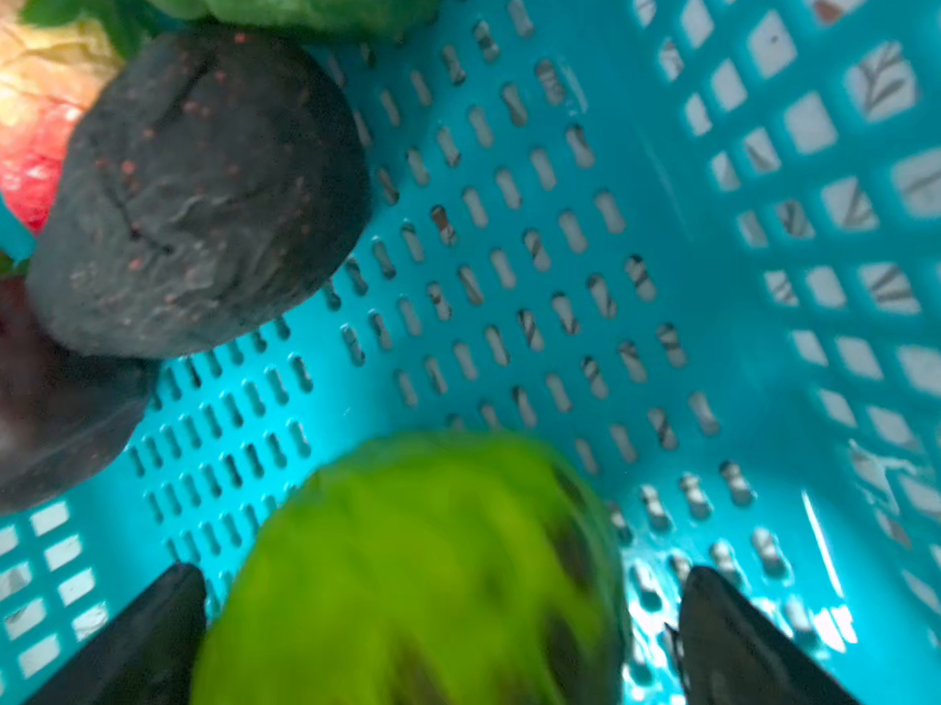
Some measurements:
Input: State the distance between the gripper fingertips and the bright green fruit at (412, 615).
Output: 2.3 centimetres
